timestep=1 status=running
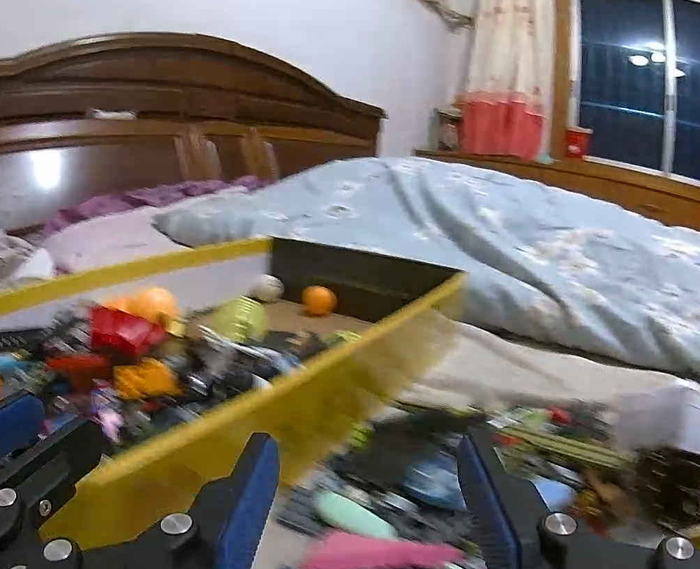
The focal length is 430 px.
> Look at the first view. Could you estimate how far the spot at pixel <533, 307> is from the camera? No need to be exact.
53 centimetres.
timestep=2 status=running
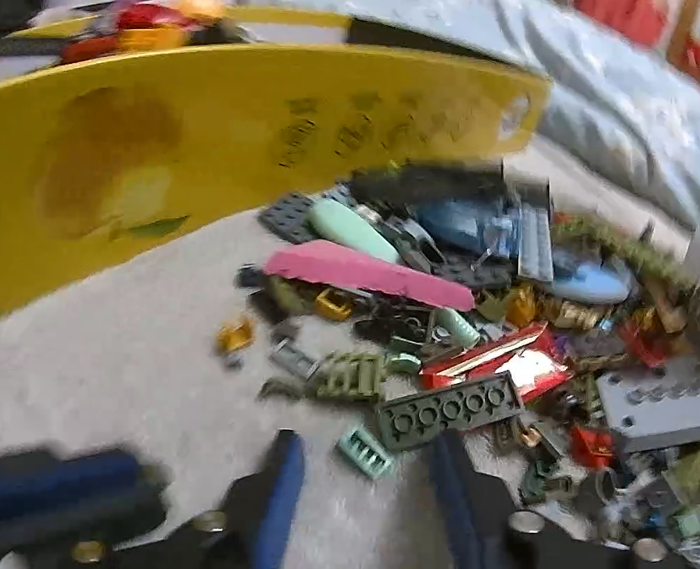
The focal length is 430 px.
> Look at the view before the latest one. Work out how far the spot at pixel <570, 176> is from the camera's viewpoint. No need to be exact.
218 centimetres.
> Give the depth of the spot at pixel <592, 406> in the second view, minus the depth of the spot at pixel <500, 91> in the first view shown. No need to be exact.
-215 centimetres.
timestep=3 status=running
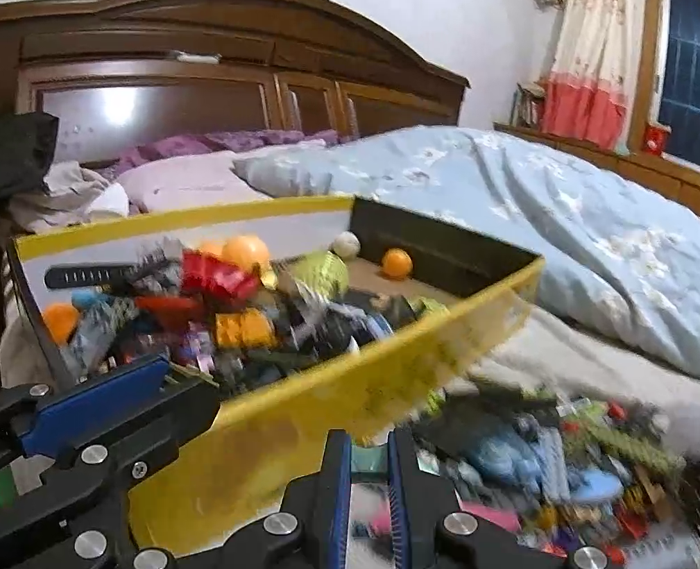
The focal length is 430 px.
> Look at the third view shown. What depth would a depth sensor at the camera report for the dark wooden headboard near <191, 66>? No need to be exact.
100 centimetres.
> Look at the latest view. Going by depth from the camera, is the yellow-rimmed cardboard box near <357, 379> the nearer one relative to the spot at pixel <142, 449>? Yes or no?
No.
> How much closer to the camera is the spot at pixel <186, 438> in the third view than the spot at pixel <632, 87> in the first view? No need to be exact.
201 centimetres.
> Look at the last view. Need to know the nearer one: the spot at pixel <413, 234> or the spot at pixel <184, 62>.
The spot at pixel <413, 234>.
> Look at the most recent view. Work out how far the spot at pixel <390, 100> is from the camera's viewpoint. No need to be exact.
157 centimetres.
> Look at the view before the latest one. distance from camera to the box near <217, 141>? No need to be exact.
17 centimetres.
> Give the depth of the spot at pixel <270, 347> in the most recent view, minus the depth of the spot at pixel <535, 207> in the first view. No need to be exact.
-53 centimetres.
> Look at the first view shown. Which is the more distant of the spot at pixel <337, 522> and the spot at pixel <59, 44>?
The spot at pixel <59, 44>.
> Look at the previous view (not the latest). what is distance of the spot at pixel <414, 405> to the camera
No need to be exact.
13 centimetres.
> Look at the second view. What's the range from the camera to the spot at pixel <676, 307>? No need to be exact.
17 centimetres.
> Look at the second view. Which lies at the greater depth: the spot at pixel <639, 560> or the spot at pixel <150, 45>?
The spot at pixel <150, 45>.
